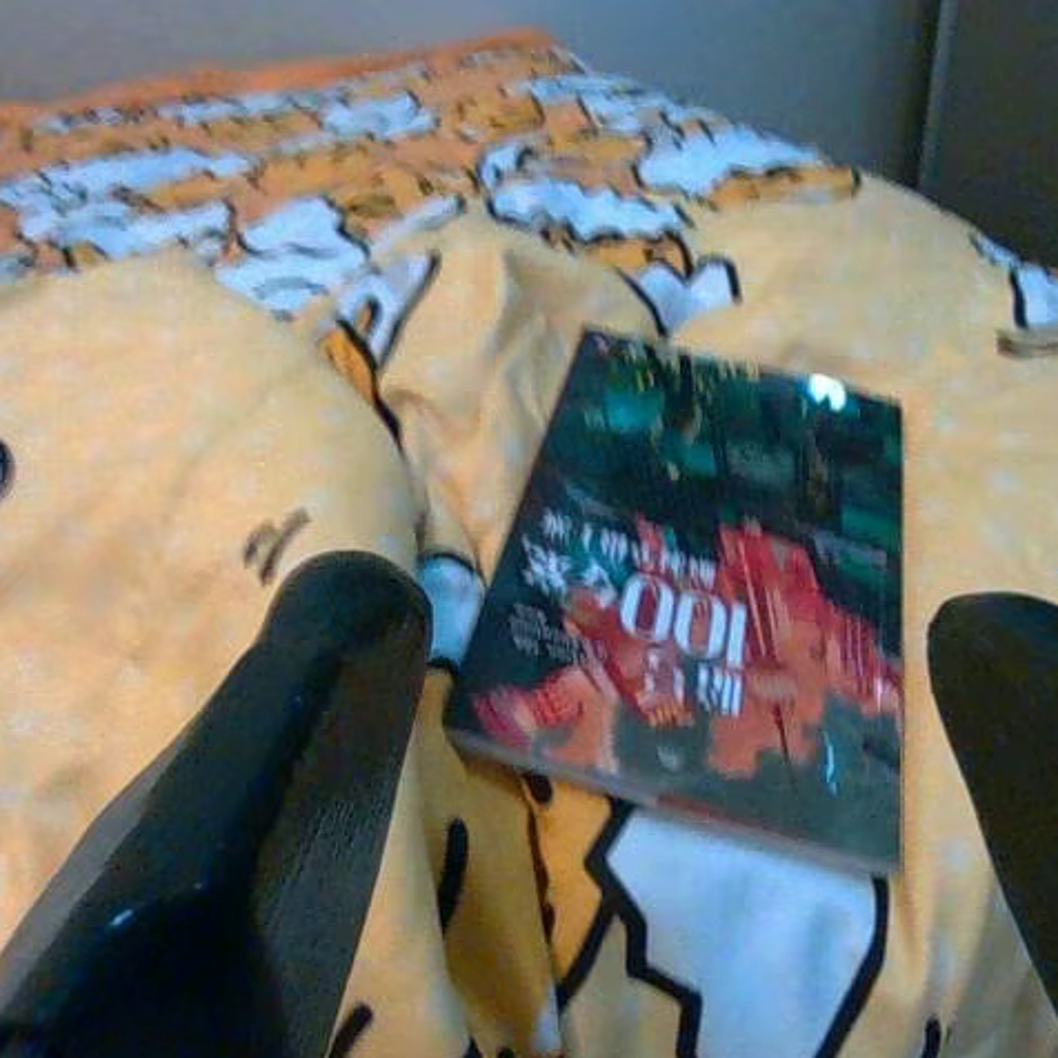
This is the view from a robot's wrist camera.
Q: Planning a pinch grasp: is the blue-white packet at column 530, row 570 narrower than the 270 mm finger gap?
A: There isn't a blue-white packet in this view.
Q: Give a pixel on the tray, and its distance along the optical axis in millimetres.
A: I don't see any tray in this image.
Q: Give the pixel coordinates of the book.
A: column 714, row 590
